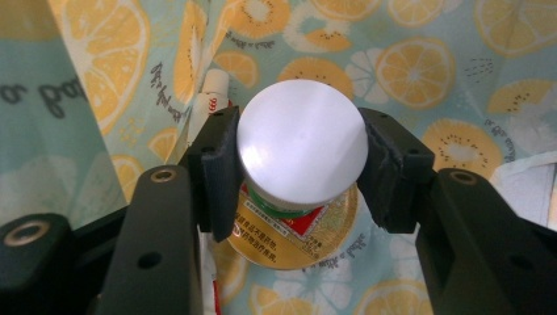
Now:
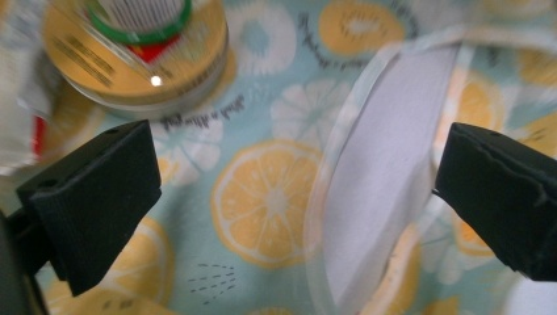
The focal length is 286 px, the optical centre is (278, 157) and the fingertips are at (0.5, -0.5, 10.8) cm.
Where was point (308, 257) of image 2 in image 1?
out of view
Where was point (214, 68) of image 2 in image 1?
[347, 225]
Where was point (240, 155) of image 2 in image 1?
[368, 294]
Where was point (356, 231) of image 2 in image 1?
out of view
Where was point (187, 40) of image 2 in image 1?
[329, 208]
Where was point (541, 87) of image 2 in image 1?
out of view
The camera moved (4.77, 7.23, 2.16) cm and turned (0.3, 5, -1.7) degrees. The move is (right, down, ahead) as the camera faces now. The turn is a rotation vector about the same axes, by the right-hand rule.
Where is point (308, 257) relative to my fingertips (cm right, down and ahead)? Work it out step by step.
In image 1: out of view, so can't triangulate
Depth ≈ 11.6 cm
Right of the camera = (x − centre x) × depth / focal length = (308 − 278) × 11.6 / 286 = 1.2 cm
Down from the camera = (y − centre y) × depth / focal length = (257 − 157) × 11.6 / 286 = 4.1 cm
Offset = (right, down, depth) − fingertips = (1.2, 4.1, 11.6) − (0.5, -0.5, 10.8) = (0.7, 4.6, 0.8) cm
Between the fingers? no
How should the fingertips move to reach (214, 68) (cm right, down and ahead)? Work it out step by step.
In image 1: (347, 225)
Lens distortion: small
Corrected for the turn = (347, 225) rotated by (-0.3, -5, 1.7) degrees = (319, 227)
Shift in y = 227 − 68 = 159 px
Pixels from centre = 227 − 157 = 70 px
Depth = (focal length × move down − pixels from centre × move ahead) / shift = (286 × 7.23 − 70 × 2.16) / 159 = (2067.78 − 151.2) / 159 = 1916.58 / 159 = 12.1 cm
Right of the camera = (x − centre x) × depth / focal length = (214 − 278) × 12.1 / 286 = -2.7 cm
Down from the camera = (y − centre y) × depth / focal length = (68 − 157) × 12.1 / 286 = -3.8 cm
Offset = (right, down, depth) − fingertips = (-2.7, -3.8, 12.1) − (0.5, -0.5, 10.8) = (-3.2, -3.3, 1.3) cm
Between the fingers? no
